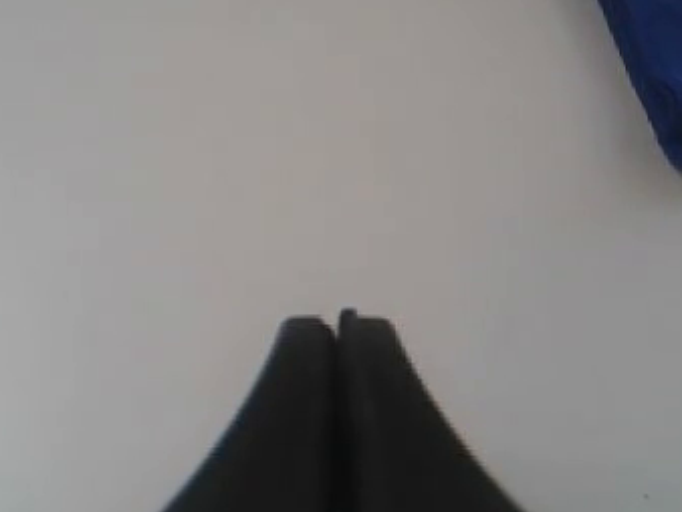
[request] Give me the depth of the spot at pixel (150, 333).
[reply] 28.0 cm
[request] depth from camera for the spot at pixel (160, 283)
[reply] 29.2 cm
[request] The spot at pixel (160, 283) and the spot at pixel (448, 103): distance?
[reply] 12.2 cm
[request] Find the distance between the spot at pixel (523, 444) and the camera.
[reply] 25.7 cm
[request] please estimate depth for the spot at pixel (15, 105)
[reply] 34.7 cm
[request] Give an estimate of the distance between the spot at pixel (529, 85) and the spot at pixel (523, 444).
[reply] 14.5 cm
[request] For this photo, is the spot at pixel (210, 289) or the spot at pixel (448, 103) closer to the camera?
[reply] the spot at pixel (210, 289)
